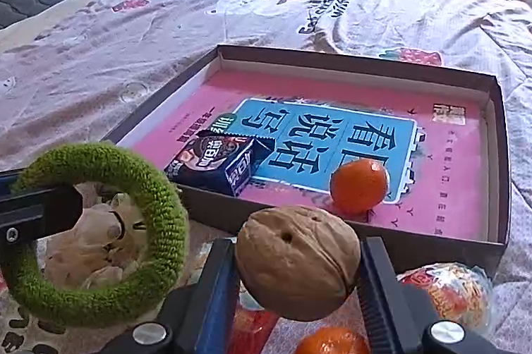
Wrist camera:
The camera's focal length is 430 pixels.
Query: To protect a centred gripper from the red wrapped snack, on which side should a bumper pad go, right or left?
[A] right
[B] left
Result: A
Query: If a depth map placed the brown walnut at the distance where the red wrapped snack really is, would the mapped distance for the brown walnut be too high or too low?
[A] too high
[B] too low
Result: A
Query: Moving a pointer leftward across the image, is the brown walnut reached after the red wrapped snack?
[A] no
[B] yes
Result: B
